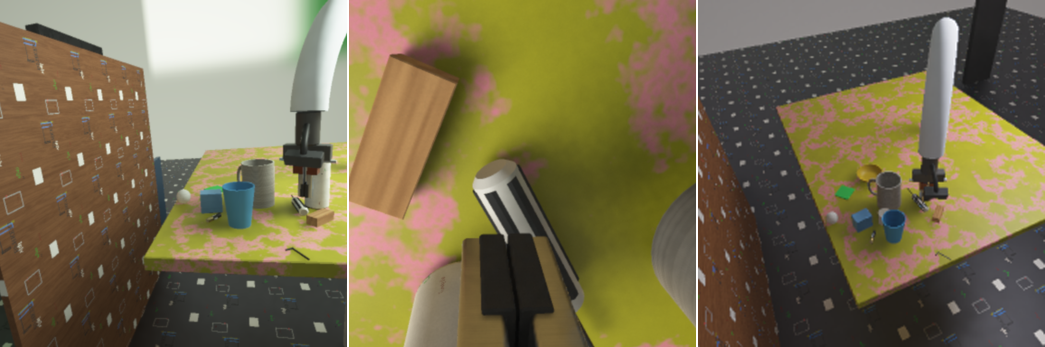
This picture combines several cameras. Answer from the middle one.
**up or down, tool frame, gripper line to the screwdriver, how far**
up 5 millimeters

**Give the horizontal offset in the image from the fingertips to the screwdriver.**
right 10 millimeters

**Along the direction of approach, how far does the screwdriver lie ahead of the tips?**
22 millimeters

